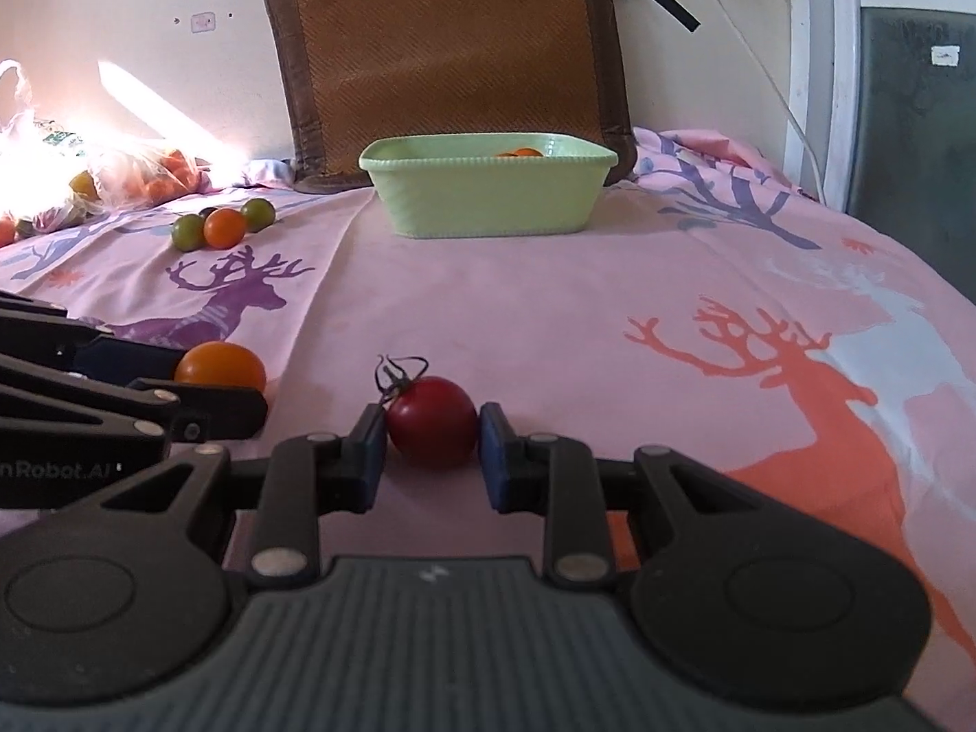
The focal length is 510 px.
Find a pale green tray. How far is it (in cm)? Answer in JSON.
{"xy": [439, 187], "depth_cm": 31.0}
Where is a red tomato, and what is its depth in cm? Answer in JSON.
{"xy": [432, 419], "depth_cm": 12.6}
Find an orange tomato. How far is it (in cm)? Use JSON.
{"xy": [222, 364], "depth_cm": 17.1}
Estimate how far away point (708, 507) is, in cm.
7.1
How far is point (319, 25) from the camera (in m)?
0.52
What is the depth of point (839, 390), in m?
0.16
